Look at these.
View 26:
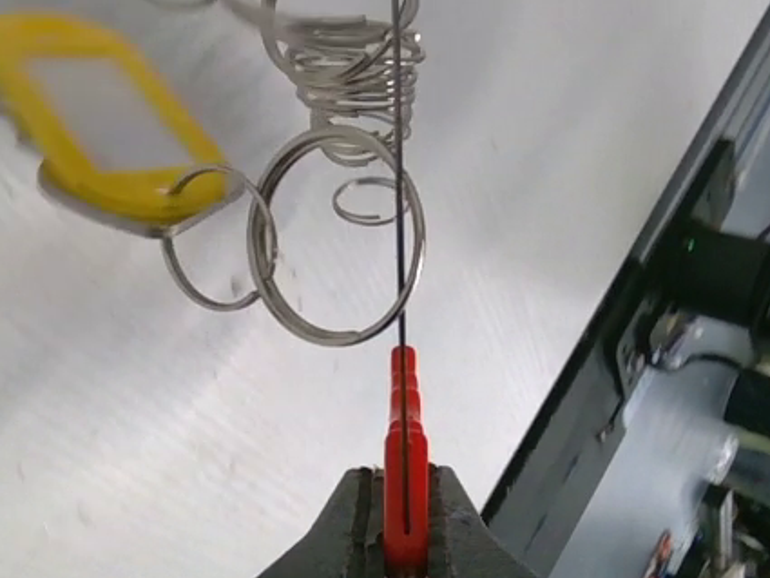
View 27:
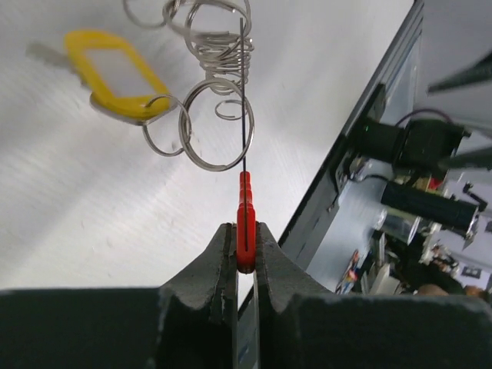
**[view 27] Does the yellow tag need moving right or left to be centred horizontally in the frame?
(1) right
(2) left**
1

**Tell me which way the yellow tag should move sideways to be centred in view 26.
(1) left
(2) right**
2

